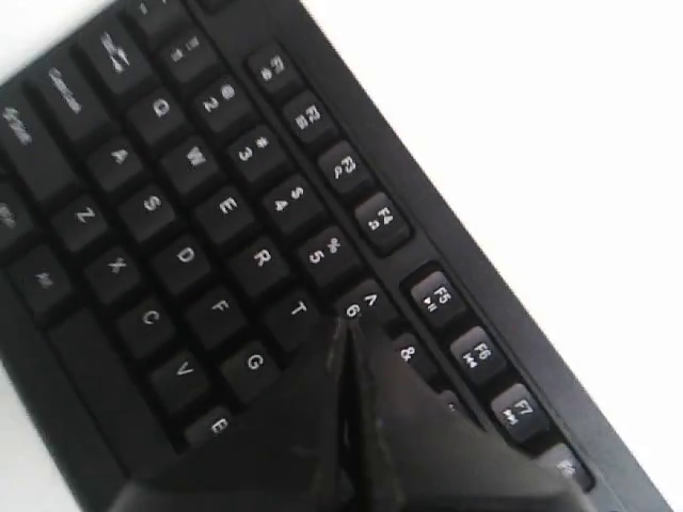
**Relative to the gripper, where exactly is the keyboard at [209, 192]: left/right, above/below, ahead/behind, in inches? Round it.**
left 2 inches / up 1 inch / forward 2 inches

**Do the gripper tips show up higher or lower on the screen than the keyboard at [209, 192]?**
lower

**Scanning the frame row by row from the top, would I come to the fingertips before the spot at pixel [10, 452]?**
yes

